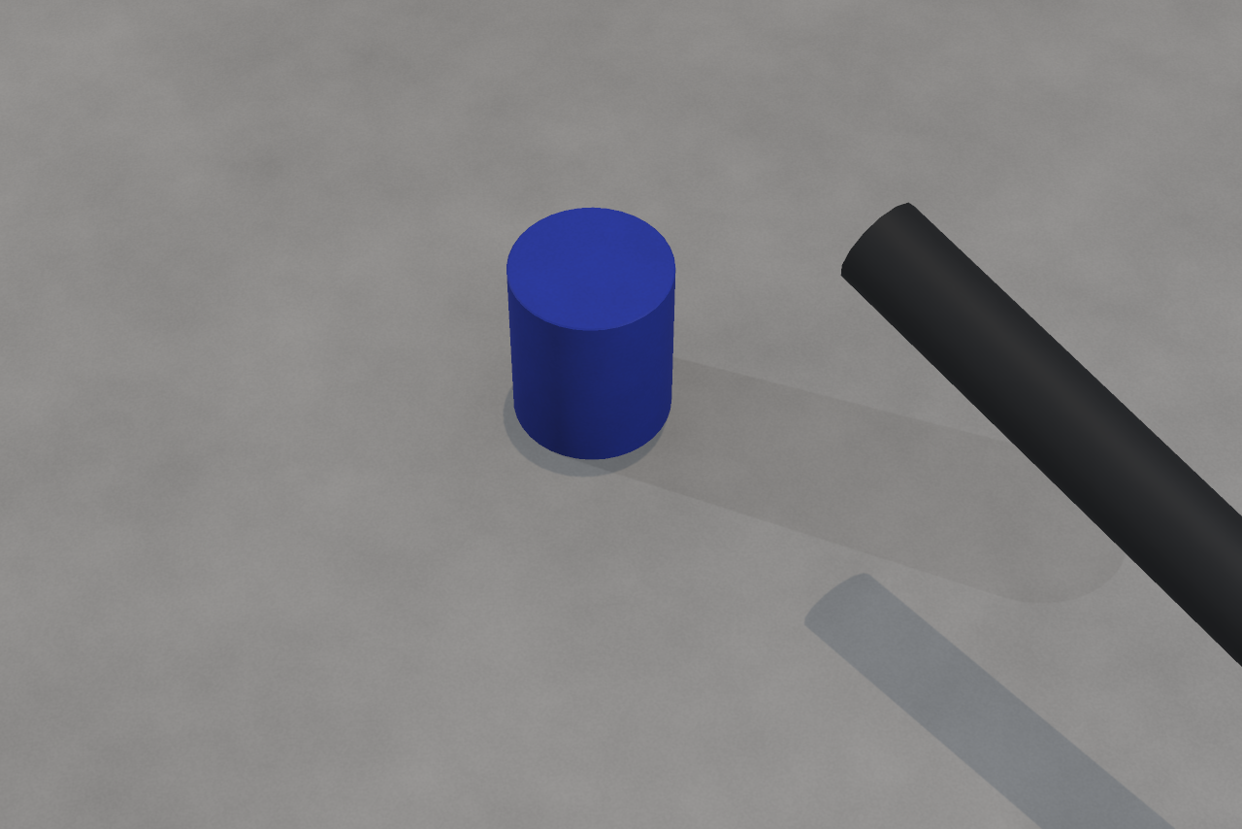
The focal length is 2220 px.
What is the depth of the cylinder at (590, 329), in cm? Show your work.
Real size ≈ 6.6 cm
Edges: (590, 208), (590, 459)
Apparent size = 459 - 208 = 251 px
Distance from the camera = focal length * real size / apparent size = 2220 * 6.6 / 251 = 58.4 cm
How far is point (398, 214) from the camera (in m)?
0.65
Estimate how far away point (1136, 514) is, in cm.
44.8
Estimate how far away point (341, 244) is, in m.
0.64
